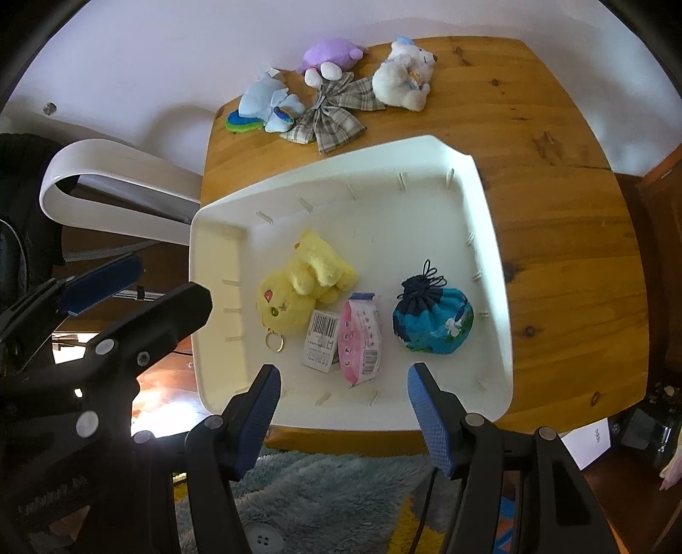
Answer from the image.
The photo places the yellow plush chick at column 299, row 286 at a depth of 25.4 cm.
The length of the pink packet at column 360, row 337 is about 8.8 cm.
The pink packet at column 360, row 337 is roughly 4.1 cm across.
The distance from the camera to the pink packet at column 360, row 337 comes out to 23.5 cm.
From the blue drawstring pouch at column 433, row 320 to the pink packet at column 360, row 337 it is 6.7 cm.
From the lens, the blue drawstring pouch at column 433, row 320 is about 21.3 cm away.
